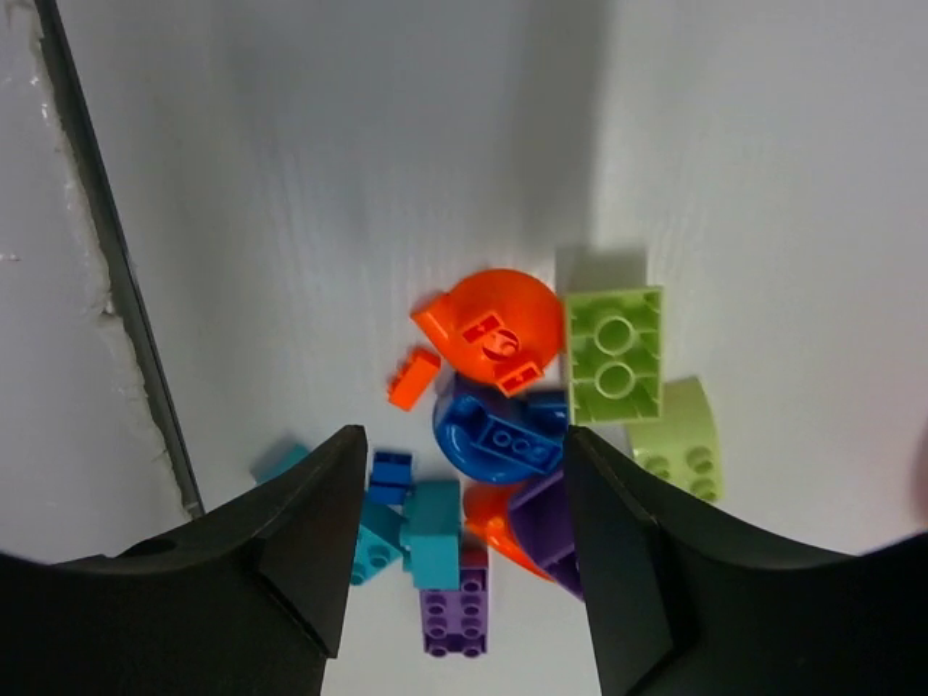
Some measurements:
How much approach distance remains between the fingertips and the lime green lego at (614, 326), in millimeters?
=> Roughly 50 mm.
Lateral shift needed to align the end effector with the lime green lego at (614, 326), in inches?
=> 2.0 in right.
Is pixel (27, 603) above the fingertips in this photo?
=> Nope.
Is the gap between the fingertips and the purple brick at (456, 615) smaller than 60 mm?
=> Nope.
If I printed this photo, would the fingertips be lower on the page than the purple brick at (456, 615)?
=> Nope.
